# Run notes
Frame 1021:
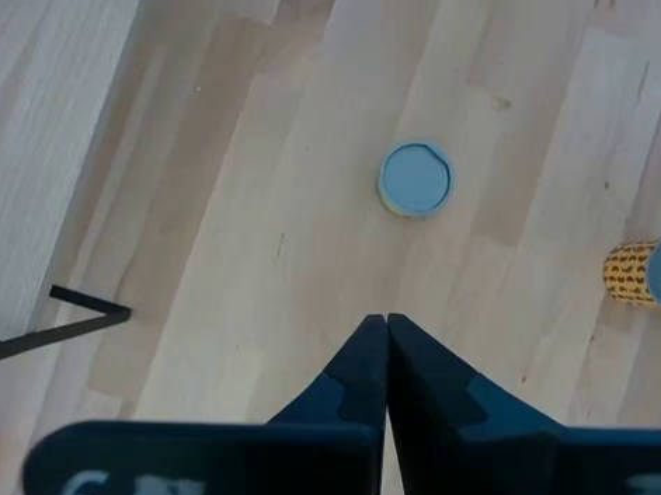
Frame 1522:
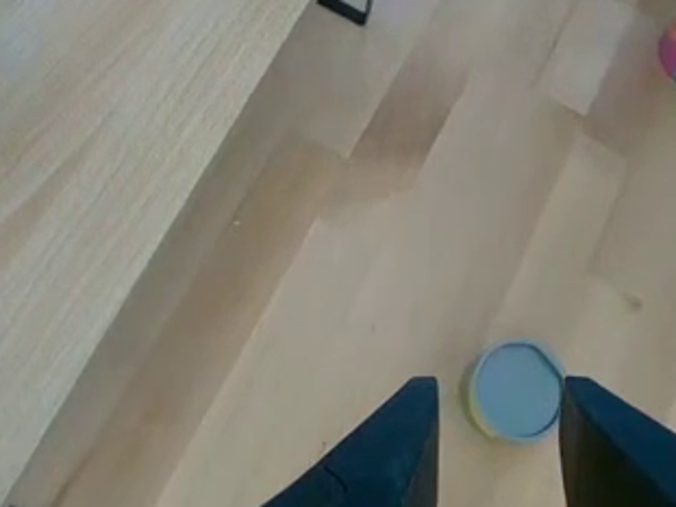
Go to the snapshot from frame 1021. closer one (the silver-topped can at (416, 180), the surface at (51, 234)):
surface at (51, 234)
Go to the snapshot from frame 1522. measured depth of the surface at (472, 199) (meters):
0.504
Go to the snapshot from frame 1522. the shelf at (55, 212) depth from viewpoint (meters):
0.324
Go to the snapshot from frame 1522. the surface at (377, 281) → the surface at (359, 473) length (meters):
0.410
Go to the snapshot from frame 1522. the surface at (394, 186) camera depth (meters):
0.502
